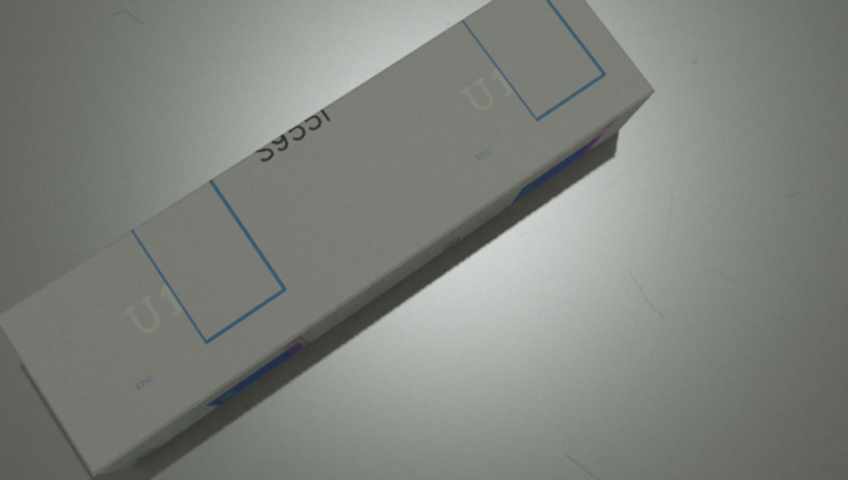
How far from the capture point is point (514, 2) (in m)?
0.246

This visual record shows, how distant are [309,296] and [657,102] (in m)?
0.137

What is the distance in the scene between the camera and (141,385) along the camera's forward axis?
219mm

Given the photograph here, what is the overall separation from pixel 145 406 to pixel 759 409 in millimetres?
184

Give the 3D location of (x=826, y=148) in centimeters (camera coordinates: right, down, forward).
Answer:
(13.5, -3.1, 28.2)

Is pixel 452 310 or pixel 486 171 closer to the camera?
pixel 486 171

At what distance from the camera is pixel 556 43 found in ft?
0.801

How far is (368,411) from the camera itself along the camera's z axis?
0.842 feet

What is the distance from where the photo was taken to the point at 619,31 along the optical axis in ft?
0.937

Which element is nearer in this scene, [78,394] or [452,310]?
[78,394]

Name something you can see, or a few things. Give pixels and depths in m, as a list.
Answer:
- box (318,224): 0.229 m

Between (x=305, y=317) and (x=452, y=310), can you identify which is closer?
(x=305, y=317)

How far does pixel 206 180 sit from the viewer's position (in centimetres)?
26.7

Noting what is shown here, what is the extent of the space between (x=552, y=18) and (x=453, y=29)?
0.096 ft

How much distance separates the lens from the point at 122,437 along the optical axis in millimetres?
216

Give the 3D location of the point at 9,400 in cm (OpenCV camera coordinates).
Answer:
(-12.4, 4.8, 25.1)

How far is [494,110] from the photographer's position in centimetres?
23.9

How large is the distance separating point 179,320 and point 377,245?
56mm
